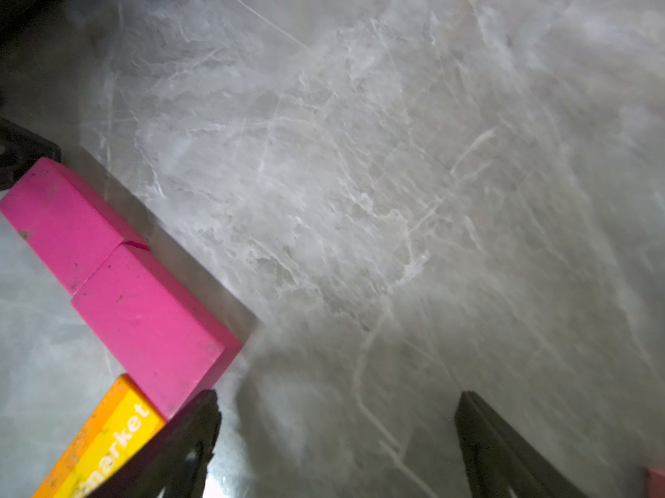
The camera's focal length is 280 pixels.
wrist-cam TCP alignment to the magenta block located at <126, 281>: Left: 0.081 m / up: 0.030 m
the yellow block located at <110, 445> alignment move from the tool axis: Left: 0.077 m / down: 0.009 m
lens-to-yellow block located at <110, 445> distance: 0.094 m
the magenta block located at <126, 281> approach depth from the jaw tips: 0.027 m
